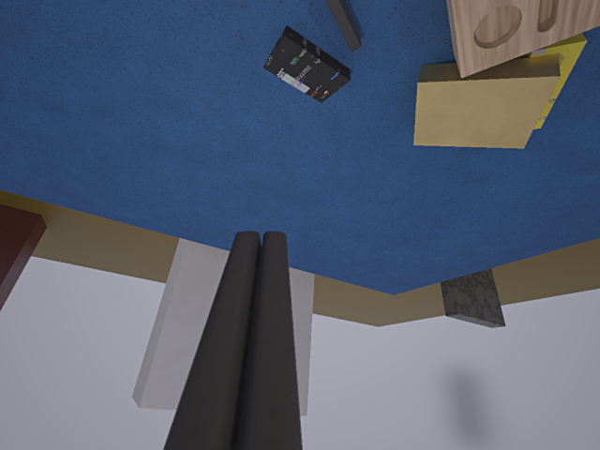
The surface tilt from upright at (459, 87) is 77 degrees.
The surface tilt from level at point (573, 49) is 0 degrees.
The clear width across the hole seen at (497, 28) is 0.038m.
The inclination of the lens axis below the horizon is 29 degrees.
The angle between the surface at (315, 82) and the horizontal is 19 degrees.
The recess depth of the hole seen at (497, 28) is 0.010m.
